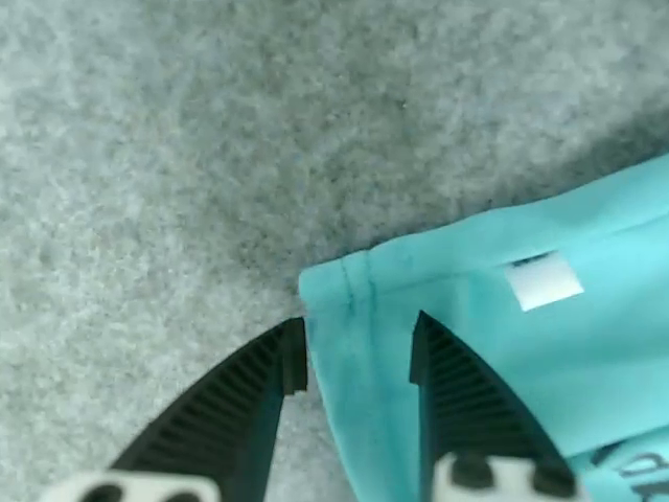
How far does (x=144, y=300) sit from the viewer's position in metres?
0.139

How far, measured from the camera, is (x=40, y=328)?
0.144m

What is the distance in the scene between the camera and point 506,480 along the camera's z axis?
2.87 inches

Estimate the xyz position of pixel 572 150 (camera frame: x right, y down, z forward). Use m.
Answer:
(0.062, -0.026, 0.122)

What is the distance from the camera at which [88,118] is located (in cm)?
12.8

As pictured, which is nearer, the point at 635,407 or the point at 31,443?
the point at 635,407

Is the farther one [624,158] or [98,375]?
[98,375]

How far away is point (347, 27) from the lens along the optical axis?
11.9 cm

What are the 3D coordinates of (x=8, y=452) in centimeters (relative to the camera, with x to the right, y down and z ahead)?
(-10.7, 6.6, 15.5)

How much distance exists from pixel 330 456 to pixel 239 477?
0.074 m

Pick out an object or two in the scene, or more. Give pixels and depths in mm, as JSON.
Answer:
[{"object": "teal shirt", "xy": [502, 335], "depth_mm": 126}]

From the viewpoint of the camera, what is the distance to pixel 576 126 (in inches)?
4.76

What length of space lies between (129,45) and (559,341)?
0.138 m

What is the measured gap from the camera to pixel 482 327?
0.125 m

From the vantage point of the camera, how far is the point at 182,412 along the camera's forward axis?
3.65 inches

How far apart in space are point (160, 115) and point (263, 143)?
0.029 m

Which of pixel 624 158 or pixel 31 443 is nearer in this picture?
pixel 624 158

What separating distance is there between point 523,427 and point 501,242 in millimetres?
49
